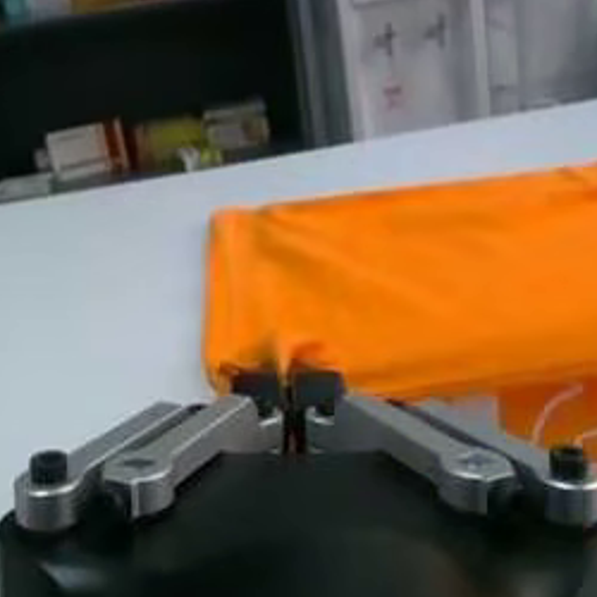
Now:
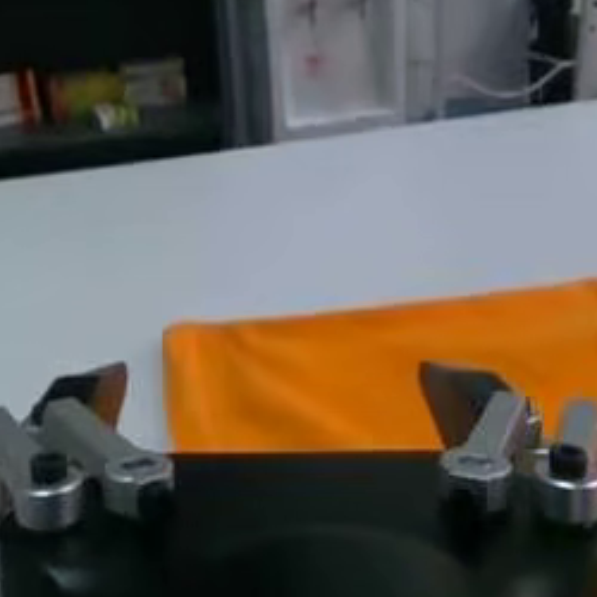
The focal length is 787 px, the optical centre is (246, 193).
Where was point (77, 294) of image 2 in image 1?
[140, 284]
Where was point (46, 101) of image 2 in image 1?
[132, 148]
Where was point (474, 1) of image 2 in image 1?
[558, 25]
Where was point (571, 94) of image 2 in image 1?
out of view
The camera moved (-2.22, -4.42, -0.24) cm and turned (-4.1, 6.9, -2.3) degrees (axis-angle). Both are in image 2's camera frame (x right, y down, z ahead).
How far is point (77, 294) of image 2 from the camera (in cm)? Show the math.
In image 1: (140, 284)
Lens distortion: small
With the camera's turn undone = (140, 284) rotated by (4.1, -6.9, 2.3) degrees = (40, 222)
Shift in y = 222 - 294 = -72 px
Pixels from centre = 222 - 193 = 29 px
Depth = (focal length × move down - pixels from centre × move ahead) / shift = (787 × (-4.42) - 29 × (-0.24)) / (-72) = (-3478.54 - (-6.96)) / (-72) = -3471.58 / (-72) = 48.2 cm
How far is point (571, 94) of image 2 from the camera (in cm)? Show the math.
In image 1: out of view, so can't triangulate
Estimated depth ≈ 185.2 cm
